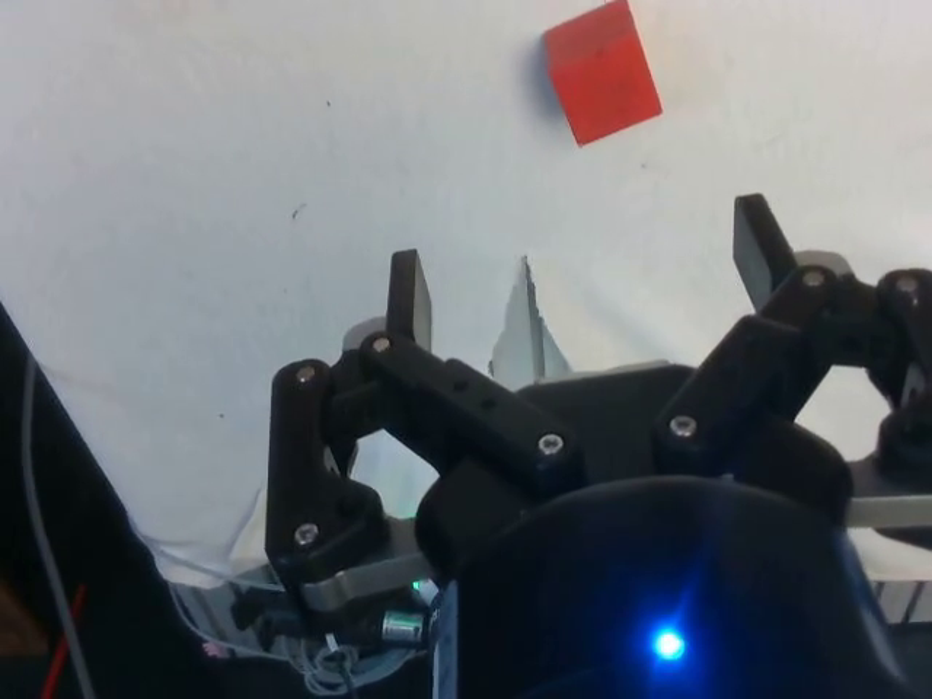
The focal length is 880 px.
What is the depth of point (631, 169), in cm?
56.3
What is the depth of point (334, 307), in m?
0.645
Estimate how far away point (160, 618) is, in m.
1.080
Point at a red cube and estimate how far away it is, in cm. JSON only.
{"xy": [597, 64], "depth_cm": 46.1}
